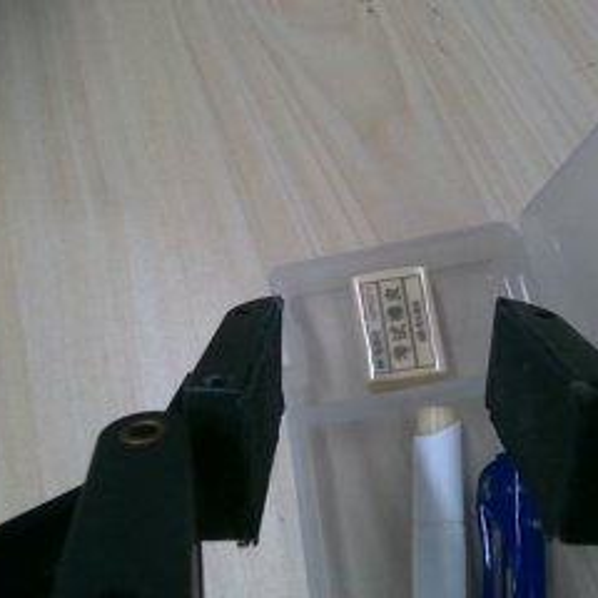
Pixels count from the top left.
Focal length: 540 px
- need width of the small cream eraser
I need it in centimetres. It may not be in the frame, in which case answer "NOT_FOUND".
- 1.9 cm
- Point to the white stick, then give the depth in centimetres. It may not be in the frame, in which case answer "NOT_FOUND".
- (439, 497), 13.5 cm
